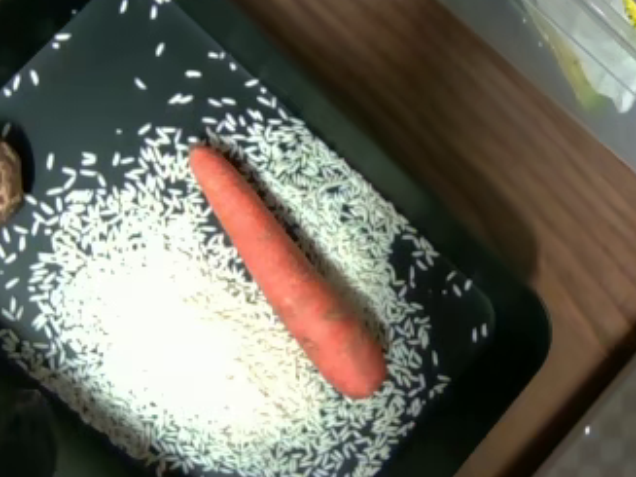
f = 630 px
Input: distance from camera to point (607, 26)?
Output: 0.223 m, roughly.
Input: Compute the depth of point (409, 154) in camera coordinates.
Output: It's 0.313 m away.
Input: How far into the scene is point (0, 30), counting from the camera?
Output: I'd say 0.257 m.
